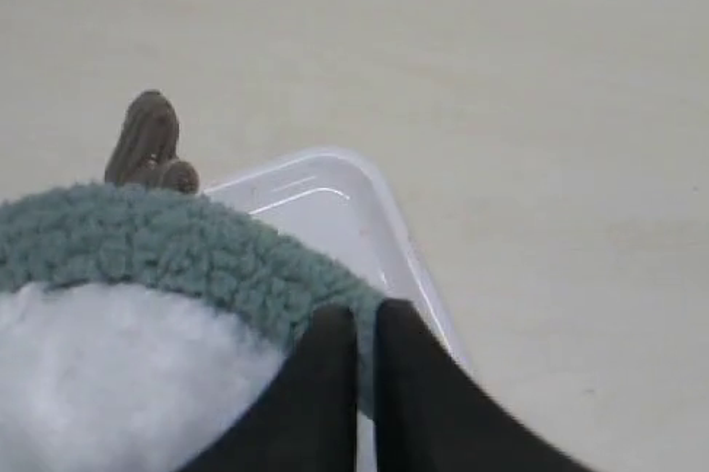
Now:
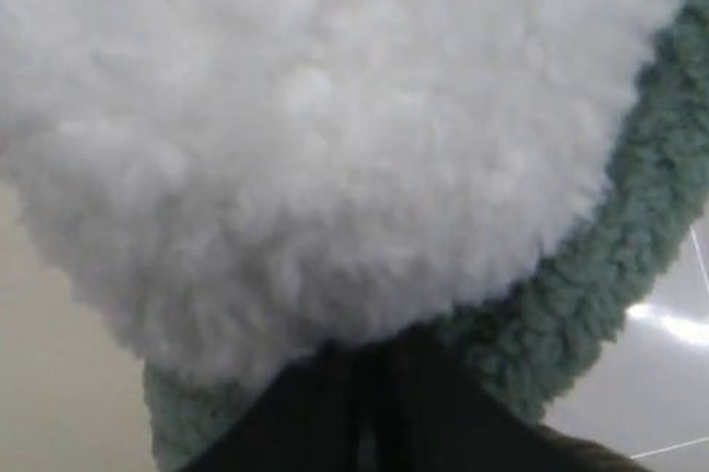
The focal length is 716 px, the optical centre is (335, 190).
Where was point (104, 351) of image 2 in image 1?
out of view
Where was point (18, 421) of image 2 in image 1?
out of view
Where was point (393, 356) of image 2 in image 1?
on the gripper
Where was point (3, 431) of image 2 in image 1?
out of view
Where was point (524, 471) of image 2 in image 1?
on the gripper
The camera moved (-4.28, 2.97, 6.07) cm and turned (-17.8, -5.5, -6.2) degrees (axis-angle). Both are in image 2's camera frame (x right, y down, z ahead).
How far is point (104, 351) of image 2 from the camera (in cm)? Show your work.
Match in image 1: out of view, so can't triangulate
Depth ≈ 25.7 cm
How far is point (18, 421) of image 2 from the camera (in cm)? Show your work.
Match in image 1: out of view, so can't triangulate
Depth ≈ 25.7 cm
